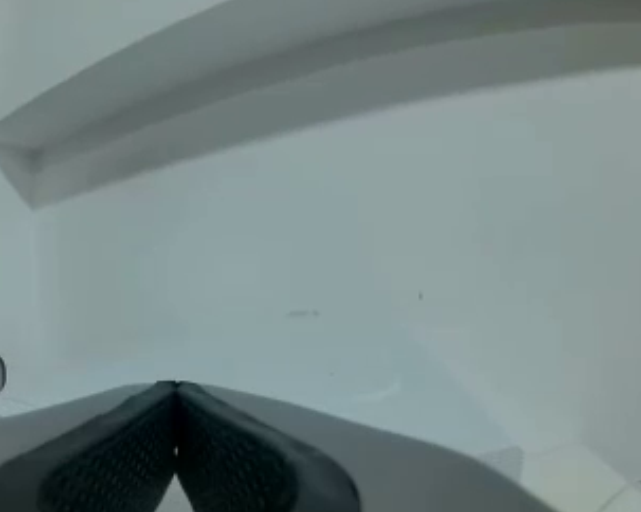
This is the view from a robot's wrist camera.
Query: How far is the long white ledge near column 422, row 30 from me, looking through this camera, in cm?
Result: Somewhere near 51.5 cm.
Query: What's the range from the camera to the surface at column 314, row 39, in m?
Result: The depth is 0.506 m.
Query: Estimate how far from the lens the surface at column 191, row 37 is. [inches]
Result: It's about 15.6 in away.
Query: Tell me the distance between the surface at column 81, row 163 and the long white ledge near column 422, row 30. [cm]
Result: I'd say 72.0 cm.
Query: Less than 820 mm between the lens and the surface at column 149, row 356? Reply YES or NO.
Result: YES.
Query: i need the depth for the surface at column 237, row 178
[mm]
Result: The camera is 514 mm from the surface at column 237, row 178.
